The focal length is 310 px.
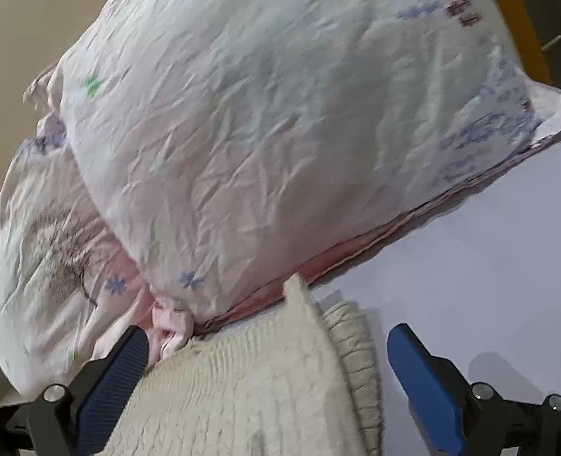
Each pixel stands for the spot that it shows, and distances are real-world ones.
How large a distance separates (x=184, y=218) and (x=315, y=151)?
4.55 inches

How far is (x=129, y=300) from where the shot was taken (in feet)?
1.065

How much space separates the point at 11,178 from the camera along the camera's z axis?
29.0 cm

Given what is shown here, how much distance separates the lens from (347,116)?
0.187 m

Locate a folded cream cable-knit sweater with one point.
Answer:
[250, 444]

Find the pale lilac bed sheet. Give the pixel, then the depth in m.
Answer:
(520, 299), 0.135 m

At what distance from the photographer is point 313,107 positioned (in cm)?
18.5

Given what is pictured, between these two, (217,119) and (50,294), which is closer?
(217,119)

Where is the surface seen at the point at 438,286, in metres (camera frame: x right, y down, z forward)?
(0.106, 0.038, 0.184)

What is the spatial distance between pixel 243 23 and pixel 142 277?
0.294 metres

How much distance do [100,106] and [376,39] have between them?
226 mm

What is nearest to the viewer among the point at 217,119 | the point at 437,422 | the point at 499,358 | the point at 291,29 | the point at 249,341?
the point at 437,422

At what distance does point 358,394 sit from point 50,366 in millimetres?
437

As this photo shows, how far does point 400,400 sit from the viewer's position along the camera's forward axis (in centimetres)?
14.5

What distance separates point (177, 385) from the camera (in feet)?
0.858

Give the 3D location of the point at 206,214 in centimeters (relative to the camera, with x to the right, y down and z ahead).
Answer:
(-5.7, -1.1, 23.2)

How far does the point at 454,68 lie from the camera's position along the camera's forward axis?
166 millimetres

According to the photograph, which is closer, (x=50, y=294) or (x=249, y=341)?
(x=249, y=341)

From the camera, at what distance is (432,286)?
7.36 inches
